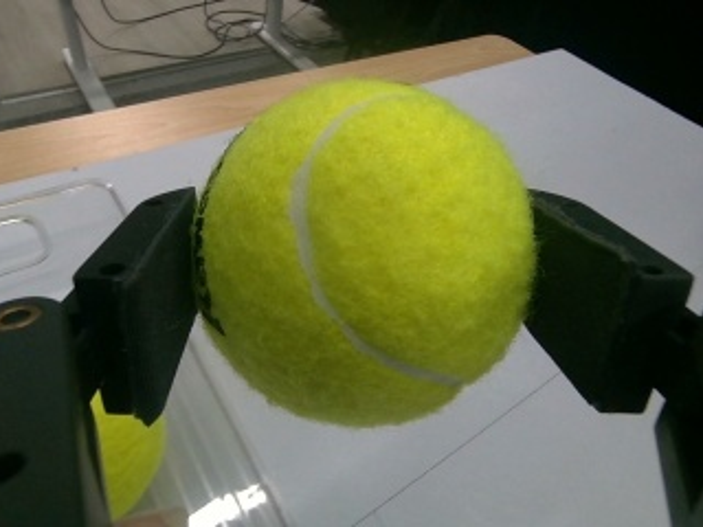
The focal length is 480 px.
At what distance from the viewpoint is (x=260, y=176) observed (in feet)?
0.270

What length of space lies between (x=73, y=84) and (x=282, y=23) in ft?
3.126

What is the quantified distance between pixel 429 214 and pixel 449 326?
0.76 inches

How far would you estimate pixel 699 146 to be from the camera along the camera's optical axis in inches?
20.39

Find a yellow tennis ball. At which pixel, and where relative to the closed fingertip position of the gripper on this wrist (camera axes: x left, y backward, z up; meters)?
[365,249], offset (-0.004, 0.030, -0.002)

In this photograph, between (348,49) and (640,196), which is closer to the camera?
(640,196)

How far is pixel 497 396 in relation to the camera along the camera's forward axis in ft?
0.885

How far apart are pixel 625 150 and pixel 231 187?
19.82 inches

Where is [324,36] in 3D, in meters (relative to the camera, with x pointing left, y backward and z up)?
(0.125, -2.113, 1.013)

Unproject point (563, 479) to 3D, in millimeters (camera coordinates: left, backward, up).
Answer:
(-106, -245, -109)

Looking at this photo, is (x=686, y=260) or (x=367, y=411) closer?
(x=367, y=411)

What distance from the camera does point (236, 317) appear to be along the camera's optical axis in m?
0.087

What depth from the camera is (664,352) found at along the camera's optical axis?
0.081 metres

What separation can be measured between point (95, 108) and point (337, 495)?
1595mm

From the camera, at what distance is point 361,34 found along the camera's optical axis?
6.556ft

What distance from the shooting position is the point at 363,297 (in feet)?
0.258

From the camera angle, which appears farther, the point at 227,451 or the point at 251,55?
the point at 251,55

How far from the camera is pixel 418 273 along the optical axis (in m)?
0.079
